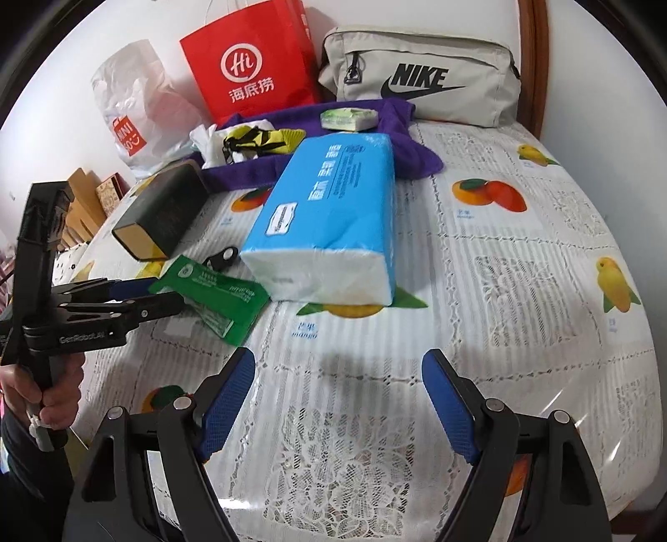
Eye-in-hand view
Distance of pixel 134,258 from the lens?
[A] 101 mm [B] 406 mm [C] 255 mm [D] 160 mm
[C] 255 mm

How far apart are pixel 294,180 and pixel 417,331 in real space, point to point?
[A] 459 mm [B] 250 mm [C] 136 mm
[C] 136 mm

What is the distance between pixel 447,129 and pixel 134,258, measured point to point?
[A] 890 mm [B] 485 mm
[B] 485 mm

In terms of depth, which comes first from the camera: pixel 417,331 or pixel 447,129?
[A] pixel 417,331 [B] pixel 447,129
[A] pixel 417,331

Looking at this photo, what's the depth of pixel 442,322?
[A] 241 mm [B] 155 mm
[B] 155 mm

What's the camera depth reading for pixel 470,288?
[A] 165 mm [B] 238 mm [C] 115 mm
[A] 165 mm

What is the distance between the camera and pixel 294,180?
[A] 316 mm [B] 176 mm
[B] 176 mm

